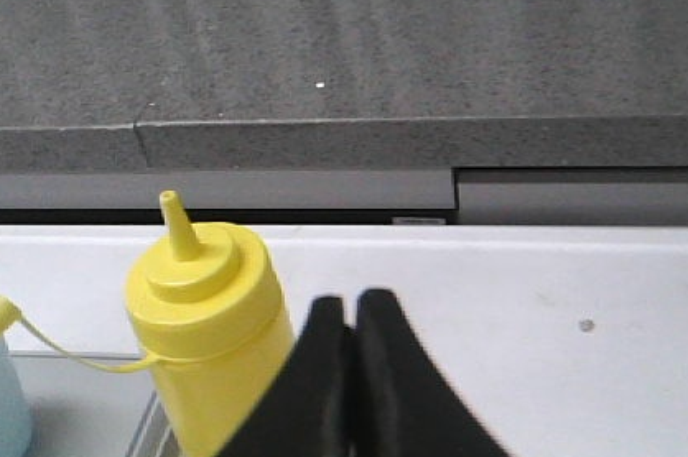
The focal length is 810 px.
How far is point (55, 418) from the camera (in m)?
0.443
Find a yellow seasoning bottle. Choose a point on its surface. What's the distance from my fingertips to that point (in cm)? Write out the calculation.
Where the fingertips would meet: at (372, 355), depth ≈ 11.7 cm
Yellow seasoning bottle: at (204, 300), depth ≈ 31.4 cm
Forward = object depth - fingertip depth = 31.4 - 11.7 = 19.7 cm
Right of the fingertips ≈ -6.0 cm
Down from the fingertips ≈ 3.3 cm
Straight-line distance = √(forward² + right² + down²) = √(19.7² + (-6.0)² + 3.3²) = 20.9 cm
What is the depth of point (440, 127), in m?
0.535
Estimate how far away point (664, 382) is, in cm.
45.0
